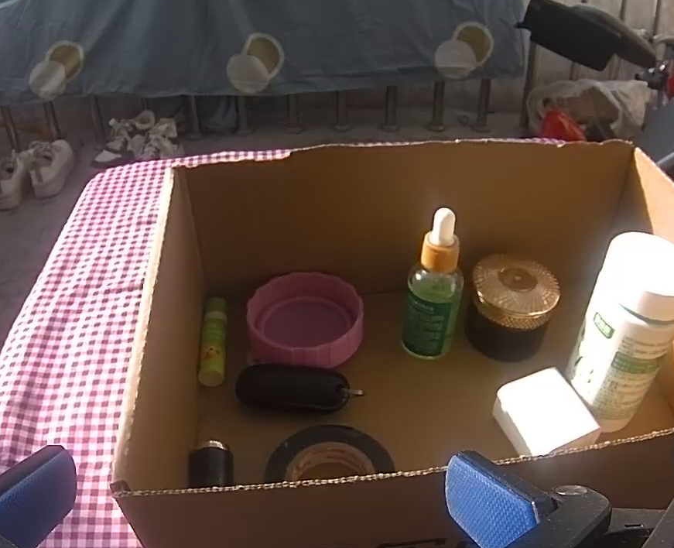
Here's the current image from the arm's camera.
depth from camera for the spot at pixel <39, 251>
117.6cm
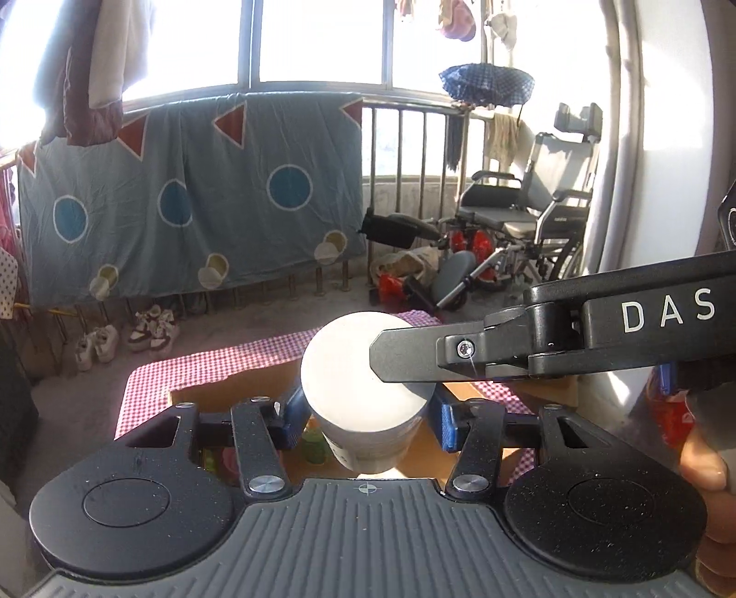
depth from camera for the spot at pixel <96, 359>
112.2cm
